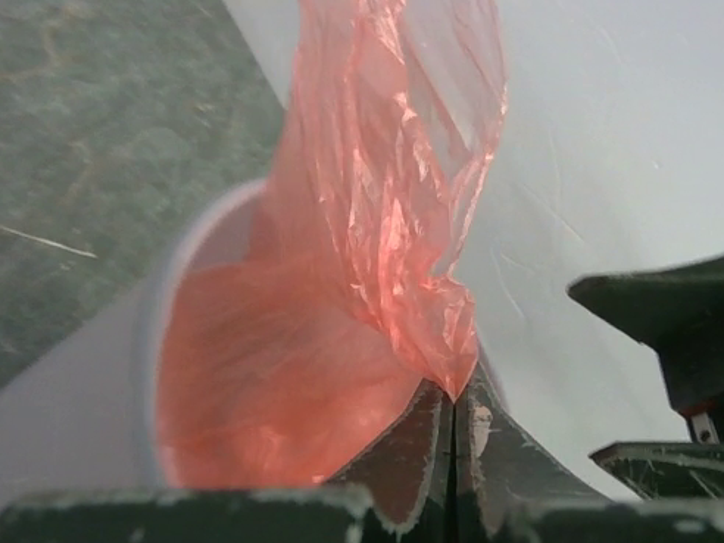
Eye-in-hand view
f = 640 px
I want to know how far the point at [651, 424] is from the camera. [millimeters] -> Looks like 768 mm.
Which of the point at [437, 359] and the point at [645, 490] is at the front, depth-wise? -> The point at [437, 359] is closer.
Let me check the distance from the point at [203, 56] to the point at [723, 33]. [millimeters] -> Close to 553 mm.
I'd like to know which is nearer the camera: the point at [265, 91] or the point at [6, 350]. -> The point at [6, 350] is closer to the camera.
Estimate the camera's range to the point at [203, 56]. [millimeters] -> I'd say 738 mm.
